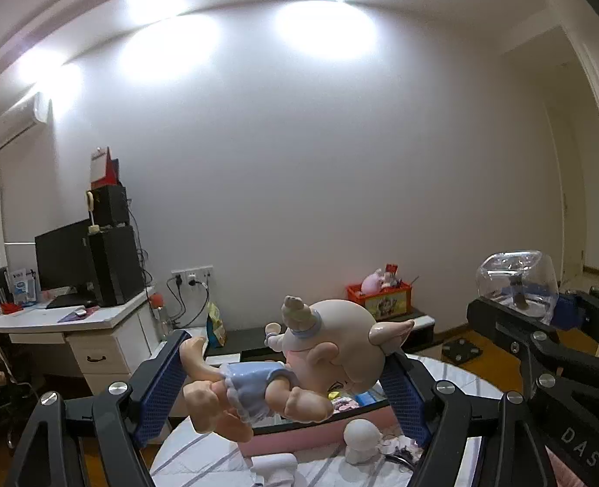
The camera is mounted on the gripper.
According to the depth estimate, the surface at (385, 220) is 1.54 meters from the camera.
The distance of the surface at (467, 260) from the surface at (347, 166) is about 1.11 meters.
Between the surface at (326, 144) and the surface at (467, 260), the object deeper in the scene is the surface at (467, 260).
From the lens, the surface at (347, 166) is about 1.48 meters away.
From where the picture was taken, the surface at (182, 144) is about 1.32 meters away.
